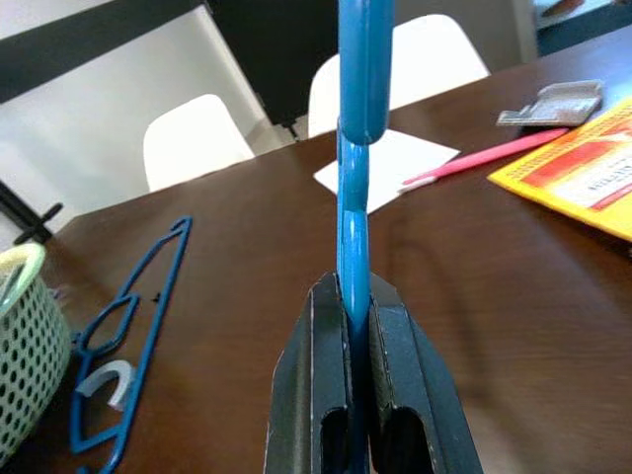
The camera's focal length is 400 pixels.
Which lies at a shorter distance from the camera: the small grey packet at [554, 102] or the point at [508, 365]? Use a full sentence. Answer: When the small grey packet at [554, 102] and the point at [508, 365] are compared by distance to the camera, the closer is the point at [508, 365].
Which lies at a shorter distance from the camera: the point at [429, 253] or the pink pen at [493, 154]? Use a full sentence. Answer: When the point at [429, 253] and the pink pen at [493, 154] are compared by distance to the camera, the closer is the point at [429, 253].
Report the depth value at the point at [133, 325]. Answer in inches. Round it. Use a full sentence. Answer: The point at [133, 325] lies at roughly 16 inches from the camera.
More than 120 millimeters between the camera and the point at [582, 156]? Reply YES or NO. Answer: YES
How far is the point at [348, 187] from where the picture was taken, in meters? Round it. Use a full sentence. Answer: Looking through the camera, the point at [348, 187] is about 0.09 meters away.
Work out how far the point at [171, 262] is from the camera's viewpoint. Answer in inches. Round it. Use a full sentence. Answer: In this image, the depth of the point at [171, 262] is roughly 19 inches.
